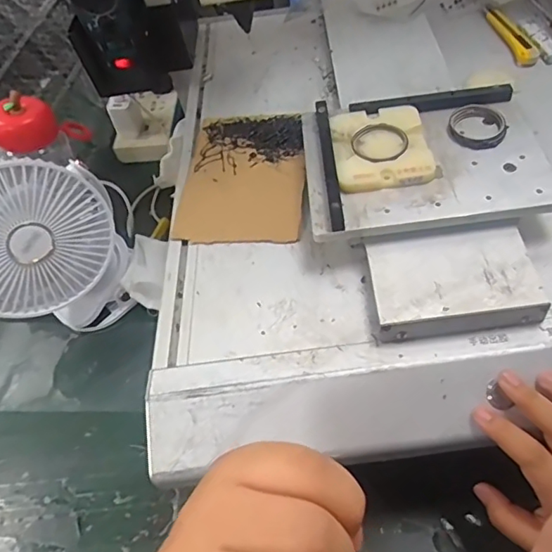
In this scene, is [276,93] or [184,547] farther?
[276,93]

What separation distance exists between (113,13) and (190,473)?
1.520 feet

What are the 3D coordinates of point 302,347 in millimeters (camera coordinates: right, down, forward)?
(20, 51, 377)

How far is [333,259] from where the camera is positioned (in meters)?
0.415

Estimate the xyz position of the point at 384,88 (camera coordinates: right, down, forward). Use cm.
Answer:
(11.0, -19.2, 50.0)

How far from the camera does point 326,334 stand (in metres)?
0.379

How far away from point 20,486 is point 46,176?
284 mm

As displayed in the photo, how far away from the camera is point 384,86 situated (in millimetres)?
501

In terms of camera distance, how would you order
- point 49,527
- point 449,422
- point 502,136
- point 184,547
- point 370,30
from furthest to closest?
point 370,30, point 49,527, point 502,136, point 449,422, point 184,547

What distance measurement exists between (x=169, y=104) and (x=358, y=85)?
14.71 inches

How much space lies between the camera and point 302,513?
0.155 m

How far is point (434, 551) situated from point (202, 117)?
0.464 meters

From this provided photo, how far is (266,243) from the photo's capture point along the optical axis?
0.436 m

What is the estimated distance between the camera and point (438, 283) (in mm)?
359

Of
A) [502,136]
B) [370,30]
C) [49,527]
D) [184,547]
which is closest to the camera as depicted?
[184,547]

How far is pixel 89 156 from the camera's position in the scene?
763 mm

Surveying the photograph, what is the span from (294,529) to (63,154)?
0.580 metres

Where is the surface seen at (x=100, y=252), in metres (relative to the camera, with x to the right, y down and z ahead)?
(-0.174, -0.025, 0.536)

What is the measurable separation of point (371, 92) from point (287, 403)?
0.317 metres

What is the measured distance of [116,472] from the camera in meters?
0.498

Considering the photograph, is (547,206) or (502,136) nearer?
(547,206)

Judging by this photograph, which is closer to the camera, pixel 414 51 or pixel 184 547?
pixel 184 547

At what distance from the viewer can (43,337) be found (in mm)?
623
